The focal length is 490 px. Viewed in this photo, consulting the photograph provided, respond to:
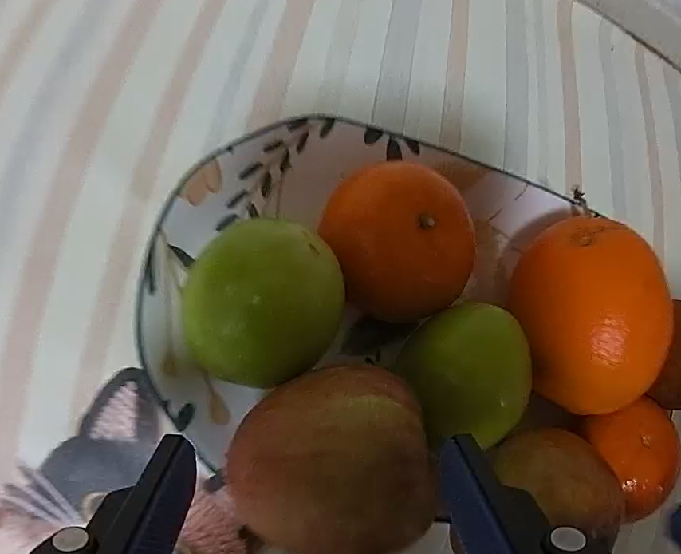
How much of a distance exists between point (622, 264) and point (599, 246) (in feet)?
0.040

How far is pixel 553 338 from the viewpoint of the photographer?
0.177 metres

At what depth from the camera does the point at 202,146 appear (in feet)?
0.718

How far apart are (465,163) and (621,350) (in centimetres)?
10.9

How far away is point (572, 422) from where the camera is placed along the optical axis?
20.5cm

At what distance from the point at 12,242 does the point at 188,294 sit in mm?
108

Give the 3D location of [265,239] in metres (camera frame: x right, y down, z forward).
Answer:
(-0.023, -0.012, 0.151)

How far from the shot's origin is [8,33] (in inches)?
8.01

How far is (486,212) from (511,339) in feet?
0.265

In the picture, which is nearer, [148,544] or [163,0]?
[148,544]

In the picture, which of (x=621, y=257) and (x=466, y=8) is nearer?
(x=621, y=257)

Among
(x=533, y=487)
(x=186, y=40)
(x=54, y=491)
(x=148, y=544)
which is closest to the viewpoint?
(x=148, y=544)

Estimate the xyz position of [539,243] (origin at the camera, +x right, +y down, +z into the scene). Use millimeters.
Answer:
(84, -15, 196)

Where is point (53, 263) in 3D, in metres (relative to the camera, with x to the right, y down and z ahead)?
(-0.127, -0.008, 0.192)

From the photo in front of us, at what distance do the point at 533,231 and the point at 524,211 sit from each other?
12 mm

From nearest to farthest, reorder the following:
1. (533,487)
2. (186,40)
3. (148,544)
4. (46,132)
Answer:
1. (148,544)
2. (533,487)
3. (46,132)
4. (186,40)

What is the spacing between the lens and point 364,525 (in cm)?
12.2

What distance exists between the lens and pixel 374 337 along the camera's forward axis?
0.213 metres

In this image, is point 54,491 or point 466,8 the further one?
point 466,8

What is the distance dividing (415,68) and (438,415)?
0.190m

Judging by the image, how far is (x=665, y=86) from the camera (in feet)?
1.078

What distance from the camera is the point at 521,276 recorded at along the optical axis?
0.196 meters

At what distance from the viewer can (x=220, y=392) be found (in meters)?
0.185
